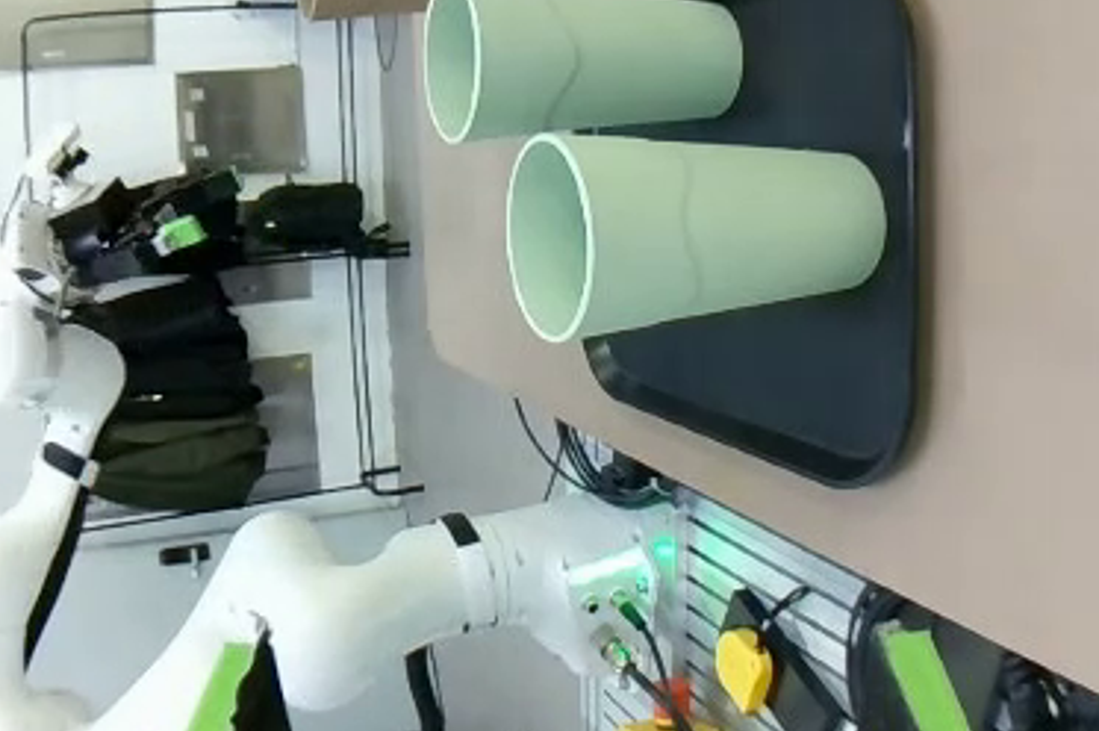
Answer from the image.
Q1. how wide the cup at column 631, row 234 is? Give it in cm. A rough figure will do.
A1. 7 cm

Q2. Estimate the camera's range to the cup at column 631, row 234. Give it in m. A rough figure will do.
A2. 0.41 m

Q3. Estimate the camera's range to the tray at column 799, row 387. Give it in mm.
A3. 554 mm

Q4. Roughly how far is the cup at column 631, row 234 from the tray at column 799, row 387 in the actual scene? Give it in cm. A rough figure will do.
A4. 19 cm

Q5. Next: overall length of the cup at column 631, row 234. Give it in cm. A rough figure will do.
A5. 17 cm

